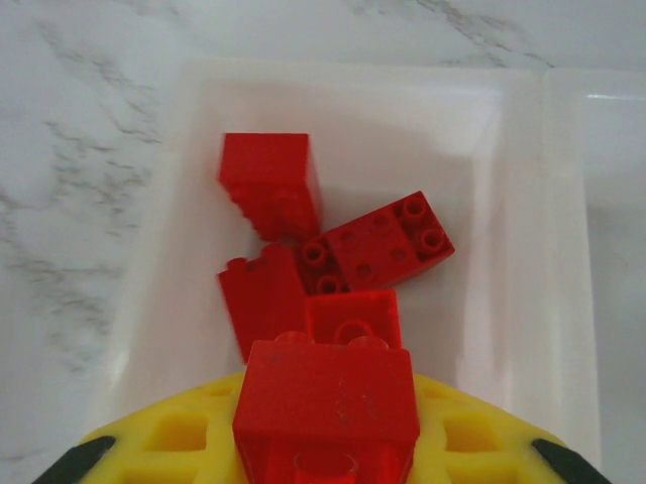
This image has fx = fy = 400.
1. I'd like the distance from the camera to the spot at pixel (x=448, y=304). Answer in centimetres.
approx. 18.0 cm
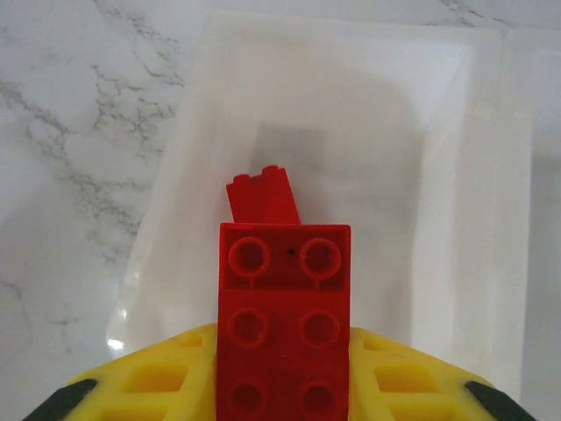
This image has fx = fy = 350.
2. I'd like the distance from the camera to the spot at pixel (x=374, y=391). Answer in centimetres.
approx. 6.1 cm
